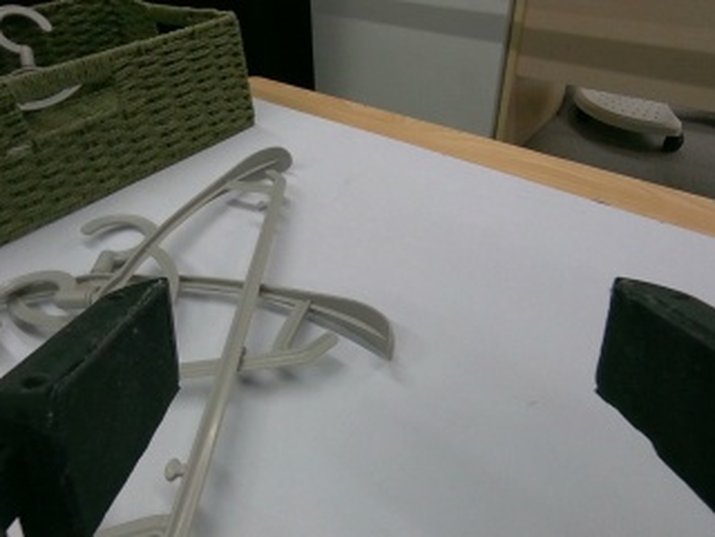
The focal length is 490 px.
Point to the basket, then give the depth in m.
x=72, y=135, 0.412 m
